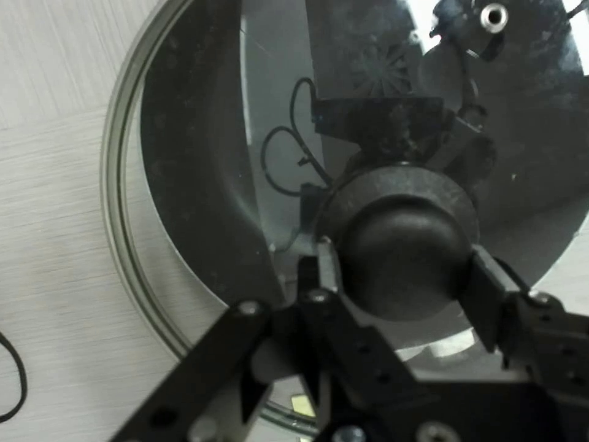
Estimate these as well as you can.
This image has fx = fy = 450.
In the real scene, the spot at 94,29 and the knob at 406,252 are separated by 29 centimetres, point to point.
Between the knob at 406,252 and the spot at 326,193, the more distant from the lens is the spot at 326,193.
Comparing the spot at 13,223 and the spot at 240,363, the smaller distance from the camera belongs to the spot at 240,363.
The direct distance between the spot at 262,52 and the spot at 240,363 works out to 14 centimetres.
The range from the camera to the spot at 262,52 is 20 centimetres.
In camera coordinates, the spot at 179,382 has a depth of 9 centimetres.
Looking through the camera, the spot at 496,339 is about 14 centimetres away.
